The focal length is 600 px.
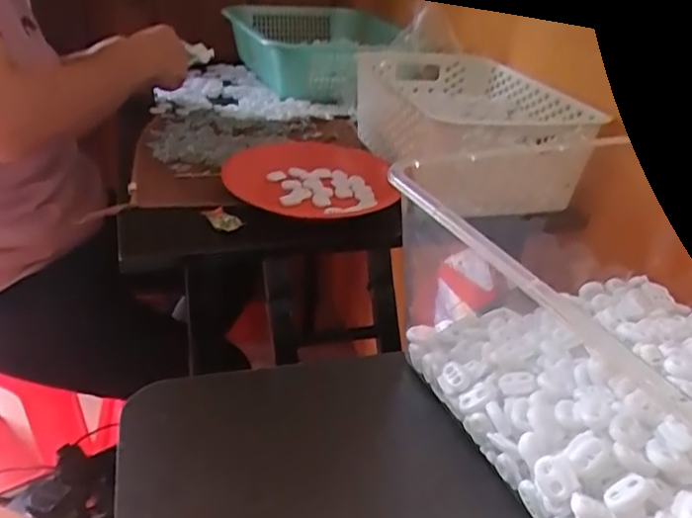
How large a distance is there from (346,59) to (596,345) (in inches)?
28.77

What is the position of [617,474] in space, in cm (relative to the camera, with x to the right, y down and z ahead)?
(13.8, 10.9, 30.6)

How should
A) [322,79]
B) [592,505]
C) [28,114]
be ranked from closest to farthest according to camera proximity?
1. [592,505]
2. [28,114]
3. [322,79]

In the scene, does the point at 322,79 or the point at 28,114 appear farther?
the point at 322,79

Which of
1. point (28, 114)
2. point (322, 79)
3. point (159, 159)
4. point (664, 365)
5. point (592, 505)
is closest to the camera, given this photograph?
point (592, 505)

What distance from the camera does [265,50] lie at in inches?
40.19

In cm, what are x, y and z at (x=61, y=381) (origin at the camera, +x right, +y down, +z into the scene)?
(-39.7, 17.1, 84.0)

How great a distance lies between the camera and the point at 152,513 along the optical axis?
1.034 feet

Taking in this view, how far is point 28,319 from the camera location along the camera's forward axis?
799 millimetres

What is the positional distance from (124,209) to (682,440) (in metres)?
0.51

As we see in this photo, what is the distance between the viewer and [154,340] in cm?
84.4

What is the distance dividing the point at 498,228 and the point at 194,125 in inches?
18.13

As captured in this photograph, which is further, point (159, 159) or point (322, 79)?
point (322, 79)

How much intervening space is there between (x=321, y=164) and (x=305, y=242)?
185 millimetres

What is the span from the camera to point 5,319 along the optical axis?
793mm

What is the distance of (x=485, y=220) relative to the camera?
0.66m

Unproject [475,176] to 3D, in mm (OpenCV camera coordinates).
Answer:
(136, -87, 632)

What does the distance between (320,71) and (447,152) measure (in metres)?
0.47

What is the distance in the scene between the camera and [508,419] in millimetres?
351

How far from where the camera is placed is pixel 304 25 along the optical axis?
1386 millimetres

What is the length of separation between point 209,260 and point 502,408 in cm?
31.4

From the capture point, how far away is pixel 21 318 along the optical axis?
79.6 cm

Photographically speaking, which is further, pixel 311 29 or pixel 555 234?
pixel 311 29
